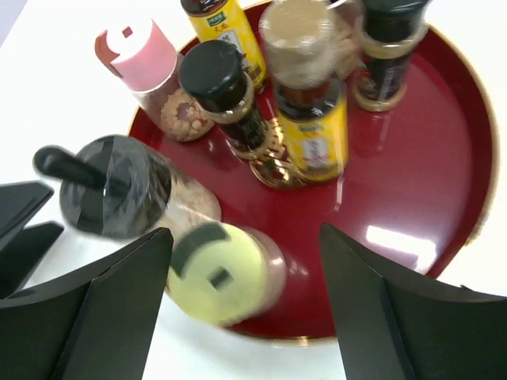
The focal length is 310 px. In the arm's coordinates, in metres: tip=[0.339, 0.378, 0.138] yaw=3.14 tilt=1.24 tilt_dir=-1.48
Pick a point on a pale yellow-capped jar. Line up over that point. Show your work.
Pale yellow-capped jar: at (227, 271)
Where the gripper would land: (253, 239)
Error right in the picture: about -0.014 m
Error up in the picture: about -0.016 m
Picture right, in the arm's axes = (cos(yaw), sin(yaw)) = (cos(3.14), sin(3.14)) = (-1.000, 0.002)
Picture up, in the arm's axes = (-sin(yaw), cos(yaw)) = (-0.002, -1.000)
Move = error right * picture right + error up * picture up = -0.014 * (-1.000, 0.002) + (-0.016) * (-0.002, -1.000) = (0.014, 0.016) m
New position = tip + move = (0.339, 0.378) + (0.014, 0.016) = (0.353, 0.394) m
Distance to move = sqrt(0.014^2 + 0.016^2) = 0.021 m
Already lined up (within 0.02 m)? 0.021 >= 0.02, so no
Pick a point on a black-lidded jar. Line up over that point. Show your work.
Black-lidded jar: at (214, 78)
Where the gripper would land: (253, 239)
Error right in the picture: about -0.018 m
Error up in the picture: about 0.093 m
Picture right, in the arm's axes = (cos(yaw), sin(yaw)) = (cos(3.14), sin(3.14)) = (-1.000, 0.002)
Picture up, in the arm's axes = (-sin(yaw), cos(yaw)) = (-0.002, -1.000)
Move = error right * picture right + error up * picture up = -0.018 * (-1.000, 0.002) + 0.093 * (-0.002, -1.000) = (0.018, -0.093) m
New position = tip + move = (0.339, 0.378) + (0.018, -0.093) = (0.357, 0.285) m
Distance to move = sqrt(0.018^2 + (-0.093)^2) = 0.095 m
Already lined up (within 0.02 m)? 0.095 >= 0.02, so no
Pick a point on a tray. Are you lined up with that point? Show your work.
Tray: at (409, 198)
Where the gripper would land: (253, 239)
Error right in the picture: about 0.097 m
Error up in the picture: about 0.043 m
Picture right, in the arm's axes = (cos(yaw), sin(yaw)) = (cos(3.14), sin(3.14)) = (-1.000, 0.002)
Picture up, in the arm's axes = (-sin(yaw), cos(yaw)) = (-0.002, -1.000)
Move = error right * picture right + error up * picture up = 0.097 * (-1.000, 0.002) + 0.043 * (-0.002, -1.000) = (-0.097, -0.043) m
New position = tip + move = (0.339, 0.378) + (-0.097, -0.043) = (0.242, 0.335) m
Distance to move = sqrt((-0.097)^2 + (-0.043)^2) = 0.106 m
Lined up (within 0.02 m)? 0.106 >= 0.02, so no
